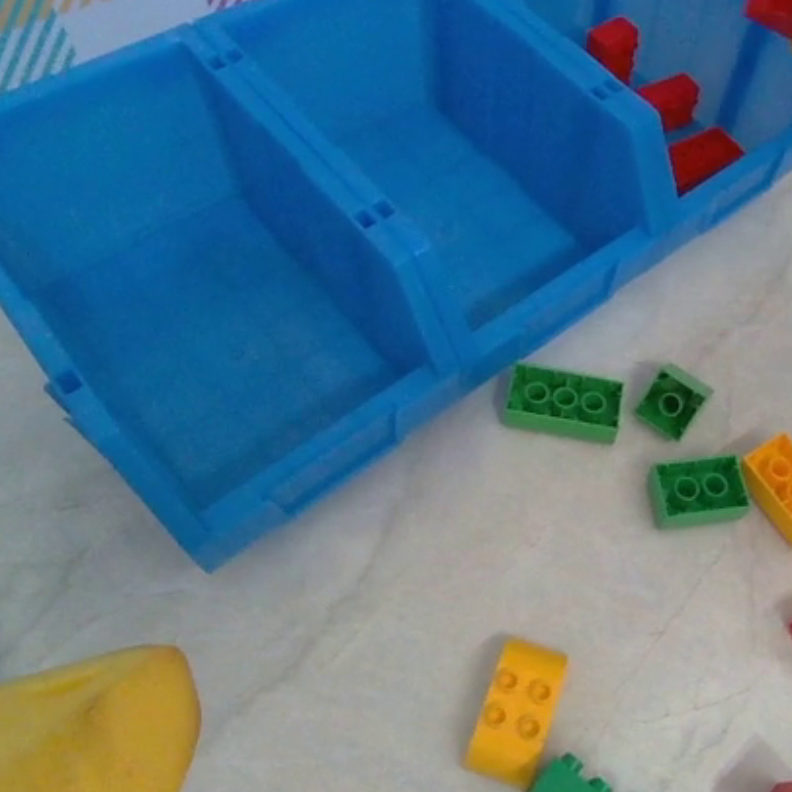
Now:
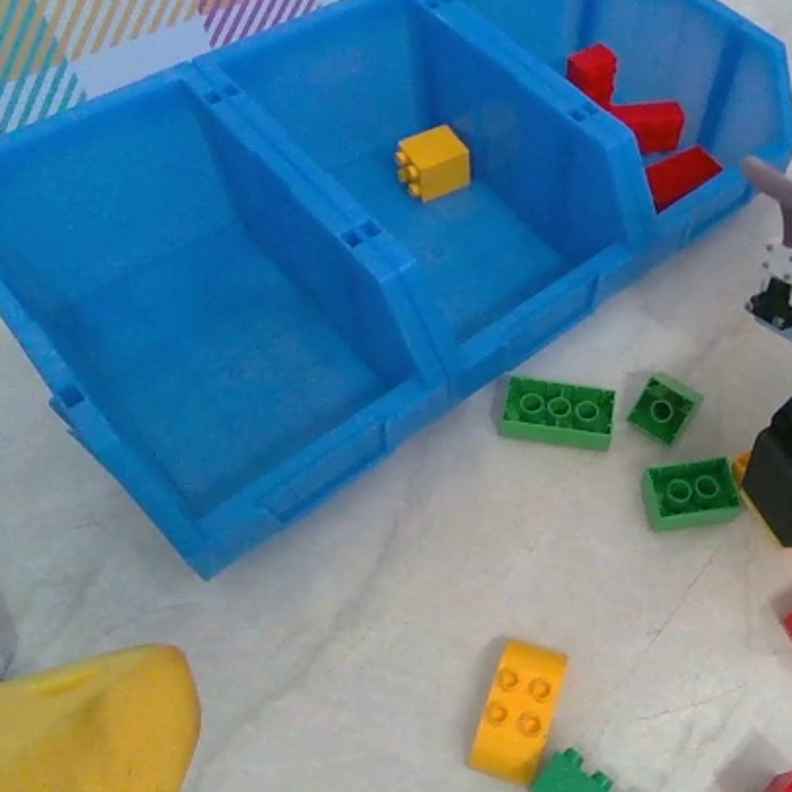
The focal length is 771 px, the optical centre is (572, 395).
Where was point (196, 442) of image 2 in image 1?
[188, 423]
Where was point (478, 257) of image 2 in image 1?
[484, 236]
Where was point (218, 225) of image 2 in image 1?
[213, 195]
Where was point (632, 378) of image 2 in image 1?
[641, 368]
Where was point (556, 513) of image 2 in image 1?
[559, 507]
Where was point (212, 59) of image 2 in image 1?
[215, 22]
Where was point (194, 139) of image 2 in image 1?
[190, 104]
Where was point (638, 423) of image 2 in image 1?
[646, 416]
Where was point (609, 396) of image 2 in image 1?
[616, 387]
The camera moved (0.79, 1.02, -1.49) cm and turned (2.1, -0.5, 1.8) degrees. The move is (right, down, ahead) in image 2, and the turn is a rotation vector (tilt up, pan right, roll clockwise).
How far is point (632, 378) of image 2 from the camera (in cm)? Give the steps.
Same point in image 1: (641, 368)
Lens distortion: small
With the camera's turn undone = (641, 368) rotated by (-2.1, 0.5, -1.8) degrees = (647, 394)
Parallax in y = 394 − 378 = 16 px
Pixels from centre = 394 − 395 = -1 px
Depth = (focal length × move down − pixels from centre × move ahead) / parallax = (771 × 1.02 − (-1) × (-1.49)) / 16 = (786.42 − 1.49) / 16 = 784.93 / 16 = 49.1 cm
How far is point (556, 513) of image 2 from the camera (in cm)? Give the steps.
Same point in image 1: (559, 507)
Lens distortion: small
With the camera's turn undone = (559, 507) rotated by (-2.1, 0.5, -1.8) degrees = (570, 536)
Parallax in y = 536 − 513 = 23 px
Pixels from centre = 536 − 395 = 141 px
Depth = (focal length × move down − pixels from centre × move ahead) / parallax = (771 × 1.02 − 141 × (-1.49)) / 23 = (786.42 − (-210.09)) / 23 = 996.51 / 23 = 43.3 cm
